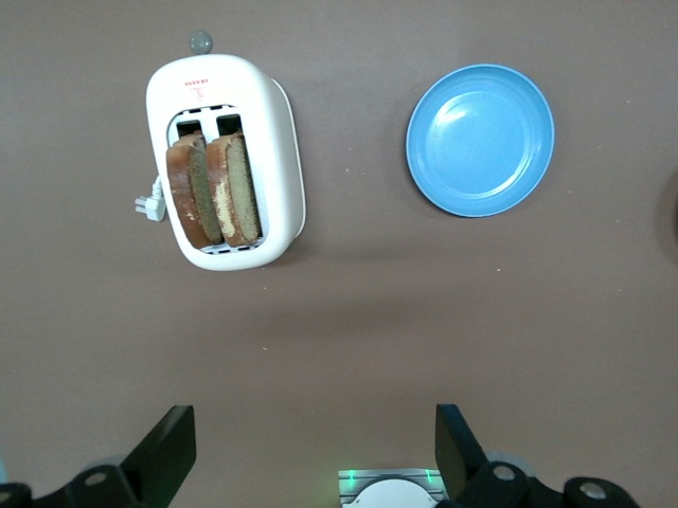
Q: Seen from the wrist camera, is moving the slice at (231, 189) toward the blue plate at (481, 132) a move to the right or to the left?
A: right
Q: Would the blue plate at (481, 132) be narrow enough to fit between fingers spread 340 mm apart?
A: Yep
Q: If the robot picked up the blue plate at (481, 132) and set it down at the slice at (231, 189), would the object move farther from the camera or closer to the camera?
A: closer
